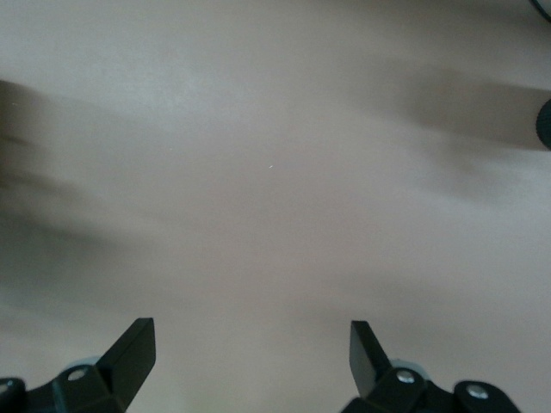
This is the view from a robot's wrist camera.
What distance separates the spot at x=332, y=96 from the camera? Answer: It's roughly 548 mm from the lens.
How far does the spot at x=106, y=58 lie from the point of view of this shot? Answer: 552 mm from the camera.
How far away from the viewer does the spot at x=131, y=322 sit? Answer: About 607 mm.
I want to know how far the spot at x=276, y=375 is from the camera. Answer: 611 mm.
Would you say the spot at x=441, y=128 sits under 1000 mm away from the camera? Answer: yep
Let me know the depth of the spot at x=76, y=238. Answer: The camera is 591 mm from the spot at x=76, y=238.
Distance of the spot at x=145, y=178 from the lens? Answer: 574 mm or so.
